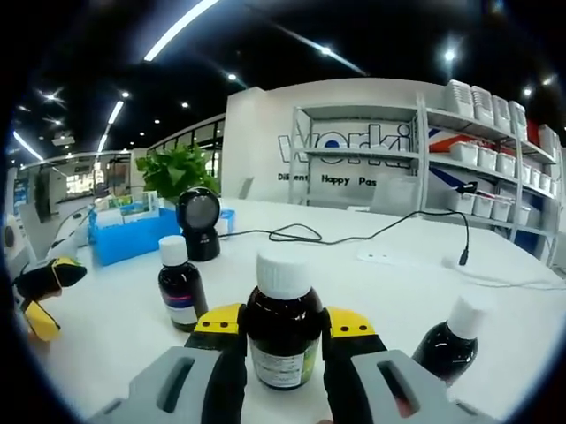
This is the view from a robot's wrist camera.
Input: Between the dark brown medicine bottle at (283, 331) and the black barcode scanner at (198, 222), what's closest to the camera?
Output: dark brown medicine bottle
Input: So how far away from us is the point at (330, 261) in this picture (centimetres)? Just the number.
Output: 34.1
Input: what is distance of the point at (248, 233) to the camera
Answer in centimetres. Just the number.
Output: 50.0
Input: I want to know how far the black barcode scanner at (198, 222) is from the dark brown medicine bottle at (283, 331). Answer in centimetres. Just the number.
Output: 28.9
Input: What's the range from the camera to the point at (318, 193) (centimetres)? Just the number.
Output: 268.9
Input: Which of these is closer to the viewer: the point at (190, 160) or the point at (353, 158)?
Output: point at (190, 160)
